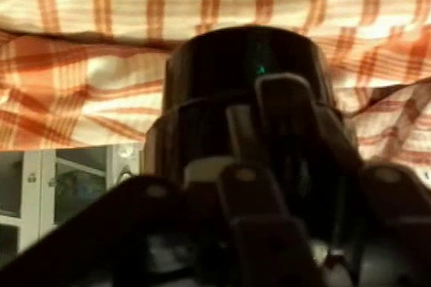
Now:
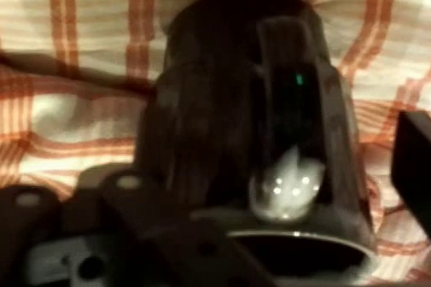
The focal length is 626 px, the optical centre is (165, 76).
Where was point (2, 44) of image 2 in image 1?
[61, 28]
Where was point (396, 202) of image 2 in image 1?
[357, 107]
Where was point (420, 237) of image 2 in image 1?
[375, 131]
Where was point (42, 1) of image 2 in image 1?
[88, 0]
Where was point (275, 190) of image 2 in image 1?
hidden
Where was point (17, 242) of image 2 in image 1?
on the gripper
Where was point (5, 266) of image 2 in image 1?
on the gripper
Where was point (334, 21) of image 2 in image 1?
out of view
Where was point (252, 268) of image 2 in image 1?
on the gripper
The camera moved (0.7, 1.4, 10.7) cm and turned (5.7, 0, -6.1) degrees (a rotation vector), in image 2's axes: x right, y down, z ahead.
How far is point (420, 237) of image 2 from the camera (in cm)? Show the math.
Same point in image 1: (375, 131)
Lens distortion: small
Without the rotation = (375, 131) rotated by (-5.7, 0, 6.1) degrees = (368, 217)
Shift in x = 368 − 420 = -52 px
Pixels from centre = 368 − 165 = 203 px
Depth = (focal length × move right − pixels from centre × move ahead) ÷ shift = (626 × 0.7 − 203 × 10.7) ÷ (-52) = (438.2 − 2172.1) ÷ (-52) = -1733.9 ÷ (-52) = 33.3 cm
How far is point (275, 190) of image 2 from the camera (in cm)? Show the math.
Same point in image 1: hidden, so can't triangulate
Depth ≈ 14.9 cm
